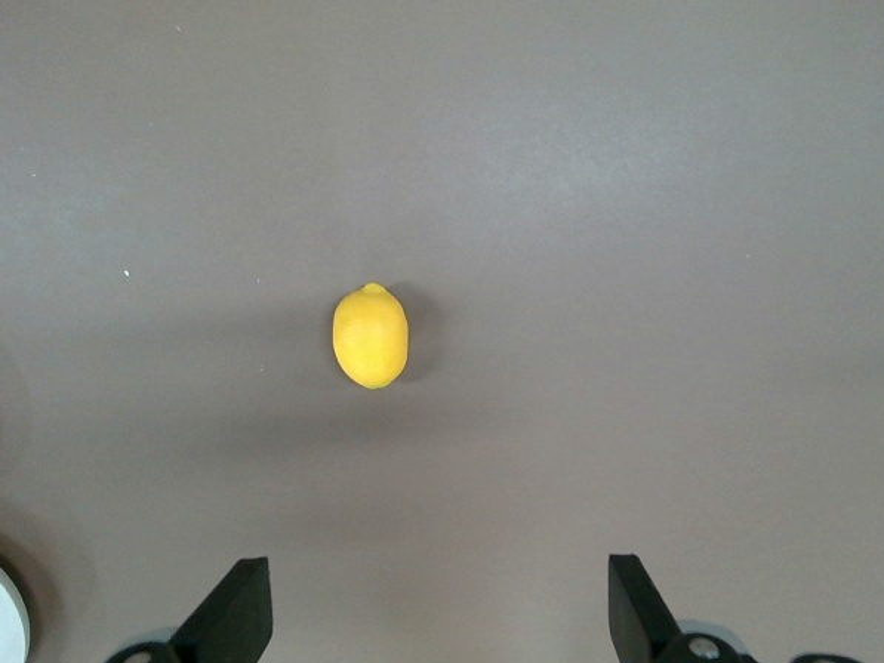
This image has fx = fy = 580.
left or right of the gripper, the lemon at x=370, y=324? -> Left.
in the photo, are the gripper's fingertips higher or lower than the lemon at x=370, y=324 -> Lower.
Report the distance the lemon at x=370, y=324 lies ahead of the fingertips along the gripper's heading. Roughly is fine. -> 31 cm.
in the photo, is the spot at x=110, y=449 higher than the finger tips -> Yes.
